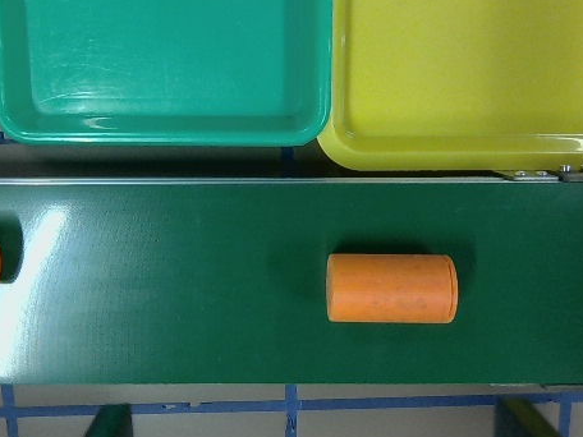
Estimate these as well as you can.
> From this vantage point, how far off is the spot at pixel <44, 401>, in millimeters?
512
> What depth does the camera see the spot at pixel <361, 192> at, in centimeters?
41.2
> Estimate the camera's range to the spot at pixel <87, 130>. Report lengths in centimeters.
44.1
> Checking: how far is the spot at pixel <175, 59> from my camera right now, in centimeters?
44.7
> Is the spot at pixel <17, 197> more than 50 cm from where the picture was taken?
No.
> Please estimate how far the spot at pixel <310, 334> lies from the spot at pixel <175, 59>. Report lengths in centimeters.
22.9
